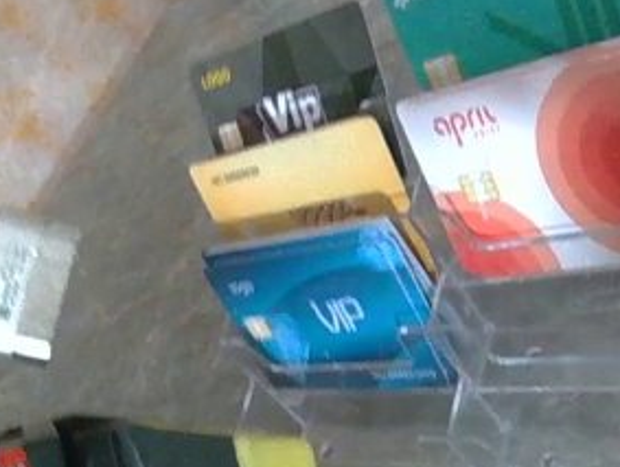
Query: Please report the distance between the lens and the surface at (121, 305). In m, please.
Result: 0.516 meters
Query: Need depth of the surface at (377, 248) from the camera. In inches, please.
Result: 9.9 inches
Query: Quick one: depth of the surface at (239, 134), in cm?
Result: 31.4 centimeters
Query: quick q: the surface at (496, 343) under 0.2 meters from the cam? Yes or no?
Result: No
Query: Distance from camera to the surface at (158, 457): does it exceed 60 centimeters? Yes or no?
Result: No
